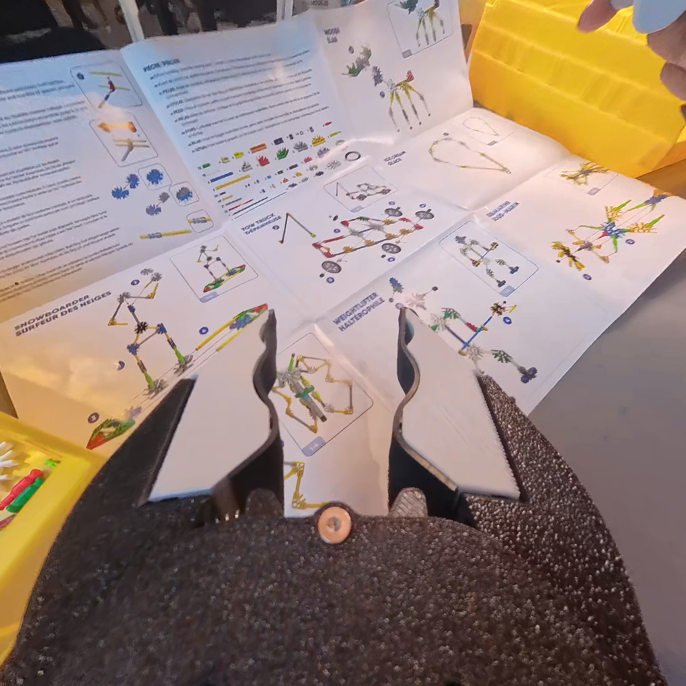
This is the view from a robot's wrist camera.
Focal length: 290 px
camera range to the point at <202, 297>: 9.1 in
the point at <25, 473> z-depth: 6.4 in
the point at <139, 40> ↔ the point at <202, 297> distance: 8.1 in
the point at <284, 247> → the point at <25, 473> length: 9.0 in
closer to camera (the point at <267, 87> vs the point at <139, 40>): the point at <139, 40>
